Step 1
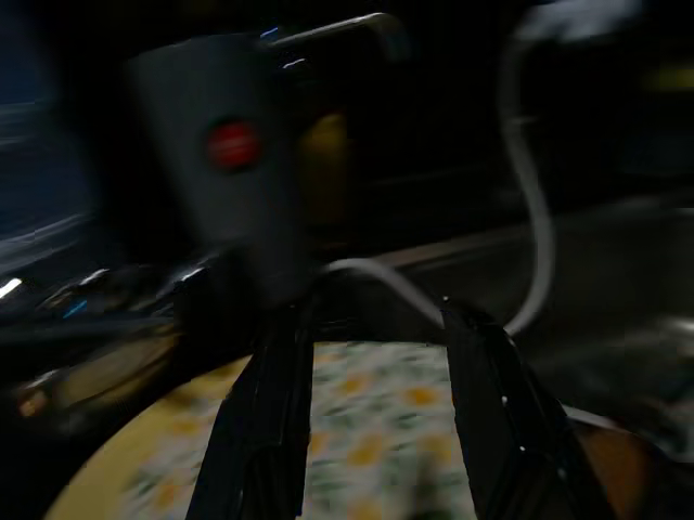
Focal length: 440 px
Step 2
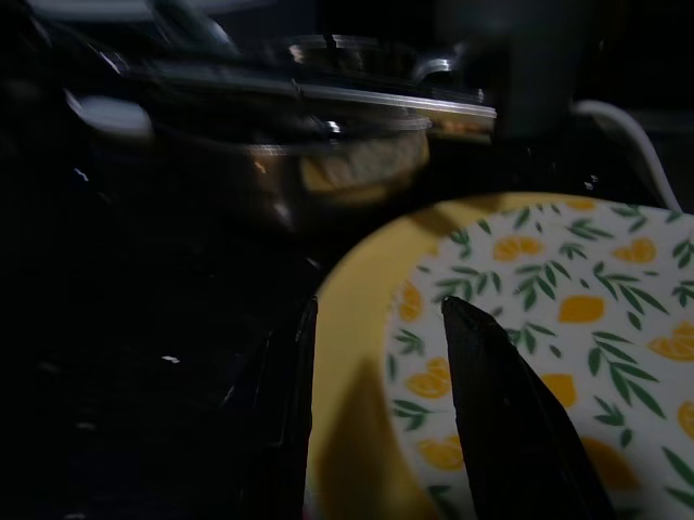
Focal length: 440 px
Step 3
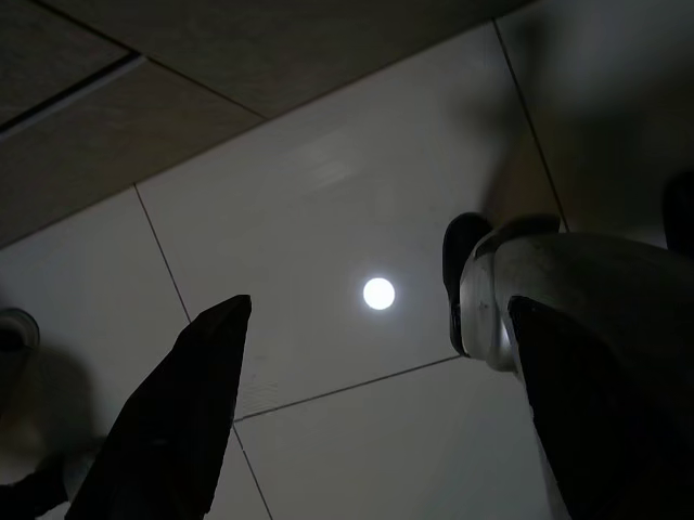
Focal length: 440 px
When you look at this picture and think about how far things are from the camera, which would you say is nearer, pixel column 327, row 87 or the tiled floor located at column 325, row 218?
pixel column 327, row 87
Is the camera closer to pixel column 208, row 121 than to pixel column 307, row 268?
yes
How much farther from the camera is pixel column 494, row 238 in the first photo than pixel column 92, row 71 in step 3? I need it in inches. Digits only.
8.7
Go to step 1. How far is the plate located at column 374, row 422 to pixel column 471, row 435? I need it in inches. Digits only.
5.8
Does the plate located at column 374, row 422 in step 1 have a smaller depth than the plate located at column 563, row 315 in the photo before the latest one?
no
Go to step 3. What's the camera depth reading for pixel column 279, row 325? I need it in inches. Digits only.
25.3
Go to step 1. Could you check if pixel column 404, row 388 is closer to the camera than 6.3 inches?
no
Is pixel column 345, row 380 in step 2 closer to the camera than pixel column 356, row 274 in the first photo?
yes
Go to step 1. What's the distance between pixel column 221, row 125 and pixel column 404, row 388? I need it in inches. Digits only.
9.7
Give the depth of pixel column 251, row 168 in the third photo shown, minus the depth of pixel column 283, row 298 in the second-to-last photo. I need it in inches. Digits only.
15.7
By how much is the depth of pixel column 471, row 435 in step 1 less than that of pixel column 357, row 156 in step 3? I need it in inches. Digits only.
19.5
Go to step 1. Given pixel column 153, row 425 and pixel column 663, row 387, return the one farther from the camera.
pixel column 663, row 387
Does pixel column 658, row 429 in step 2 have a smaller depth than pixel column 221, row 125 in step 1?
yes
